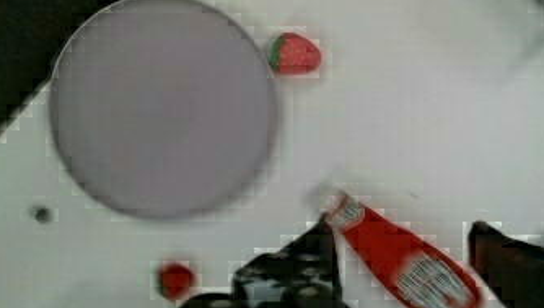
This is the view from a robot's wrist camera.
the ketchup bottle located at [403, 258] depth estimate: 0.510 metres
3D distance between the ketchup bottle located at [403, 258] and the spot at [163, 106]: 0.284 metres
camera depth of the spot at [427, 289]: 0.507 metres
the spot at [163, 106] range from camera: 0.491 metres
